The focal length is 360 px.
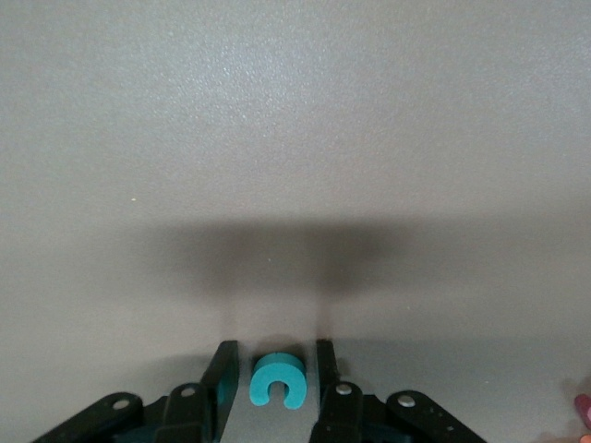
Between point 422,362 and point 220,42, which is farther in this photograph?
point 422,362

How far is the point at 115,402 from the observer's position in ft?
0.349

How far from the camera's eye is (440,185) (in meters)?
0.150

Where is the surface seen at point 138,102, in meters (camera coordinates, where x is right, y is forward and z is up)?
(-0.062, 0.138, 0.048)

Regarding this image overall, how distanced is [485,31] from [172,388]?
199 millimetres

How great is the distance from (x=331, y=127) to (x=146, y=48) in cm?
7.7

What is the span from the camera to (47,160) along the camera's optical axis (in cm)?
13.9

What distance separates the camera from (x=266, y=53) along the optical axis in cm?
13.7

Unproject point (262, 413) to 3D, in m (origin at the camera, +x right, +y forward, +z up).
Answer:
(-0.016, 0.164, -0.086)

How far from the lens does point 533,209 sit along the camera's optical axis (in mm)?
153

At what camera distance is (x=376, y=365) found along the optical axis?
0.533 feet

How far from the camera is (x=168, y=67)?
13.6 cm

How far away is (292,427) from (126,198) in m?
0.126

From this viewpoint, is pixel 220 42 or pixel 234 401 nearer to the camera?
pixel 220 42

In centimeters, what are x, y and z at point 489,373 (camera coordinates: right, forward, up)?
(9.0, 16.6, -6.9)

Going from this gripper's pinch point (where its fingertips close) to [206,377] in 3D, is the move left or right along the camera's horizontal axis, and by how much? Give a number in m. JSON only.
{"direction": "left", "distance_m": 0.022}

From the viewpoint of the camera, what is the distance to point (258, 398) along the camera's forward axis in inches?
5.96

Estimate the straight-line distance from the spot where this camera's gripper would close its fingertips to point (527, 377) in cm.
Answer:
11.9

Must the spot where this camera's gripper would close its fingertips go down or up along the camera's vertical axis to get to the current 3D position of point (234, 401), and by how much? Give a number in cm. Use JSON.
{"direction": "down", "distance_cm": 1.8}

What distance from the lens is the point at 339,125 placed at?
143mm

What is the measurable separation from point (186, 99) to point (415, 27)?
93mm

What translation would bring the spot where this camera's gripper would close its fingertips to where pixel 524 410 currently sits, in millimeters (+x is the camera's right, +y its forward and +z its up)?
(119, 6, -27)

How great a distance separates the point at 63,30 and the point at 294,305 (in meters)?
0.139

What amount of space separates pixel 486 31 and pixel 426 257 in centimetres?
9.3
